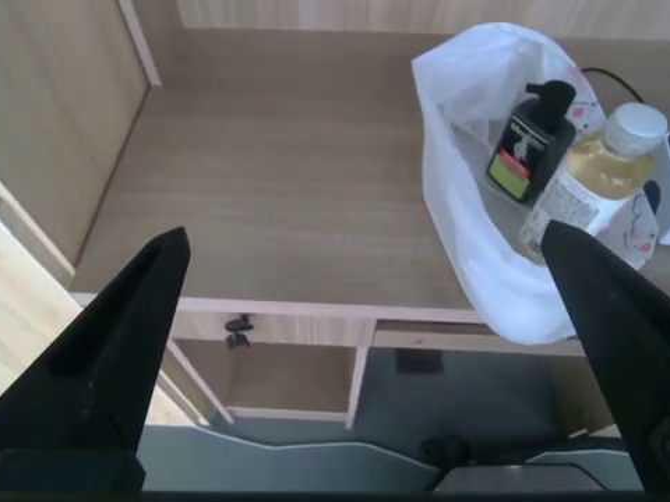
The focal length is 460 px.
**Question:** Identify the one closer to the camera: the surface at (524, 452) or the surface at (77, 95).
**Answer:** the surface at (77, 95)

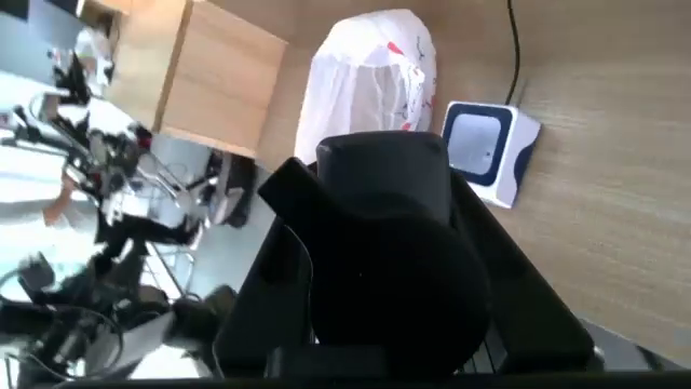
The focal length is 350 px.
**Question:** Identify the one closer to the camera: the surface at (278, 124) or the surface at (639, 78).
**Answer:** the surface at (639, 78)

